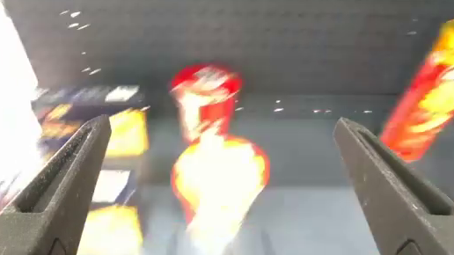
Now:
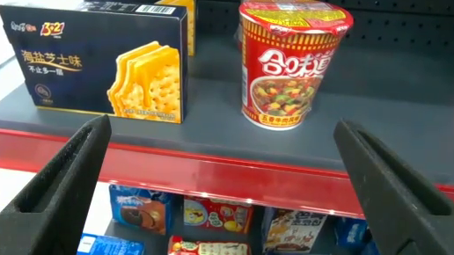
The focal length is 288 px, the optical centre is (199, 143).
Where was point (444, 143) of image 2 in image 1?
[345, 228]
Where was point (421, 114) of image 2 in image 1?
[332, 194]
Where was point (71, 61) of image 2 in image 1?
hidden
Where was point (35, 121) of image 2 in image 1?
hidden
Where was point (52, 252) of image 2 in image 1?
on the gripper
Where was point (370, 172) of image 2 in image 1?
on the gripper
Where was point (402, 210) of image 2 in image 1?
on the gripper
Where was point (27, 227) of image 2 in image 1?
on the gripper
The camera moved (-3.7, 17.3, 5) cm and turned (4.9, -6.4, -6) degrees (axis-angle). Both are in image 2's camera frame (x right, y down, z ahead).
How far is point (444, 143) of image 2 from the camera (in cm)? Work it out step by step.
Match in image 1: (345, 228)
Lens distortion: small
Corrected for the turn = (345, 228) rotated by (-4.9, 6.4, 6) degrees = (382, 281)
Disparity in y = 281 - 143 = 138 px
Pixels from centre = 281 - 143 = 138 px
Depth = (focal length * move down - pixels from centre * move ahead) / disparity = (288 * 17.3 - 138 * 5) / 138 = (4982.4 - 690) / 138 = 4292.4 / 138 = 31.1 cm
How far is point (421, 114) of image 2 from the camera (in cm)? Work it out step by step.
Match in image 1: (332, 194)
Lens distortion: small
Corrected for the turn = (332, 194) rotated by (-4.9, 6.4, 6) degrees = (369, 240)
Disparity in y = 240 - 114 = 126 px
Pixels from centre = 240 - 143 = 97 px
Depth = (focal length * move down - pixels from centre * move ahead) / disparity = (288 * 17.3 - 97 * 5) / 126 = (4982.4 - 485) / 126 = 4497.4 / 126 = 35.7 cm
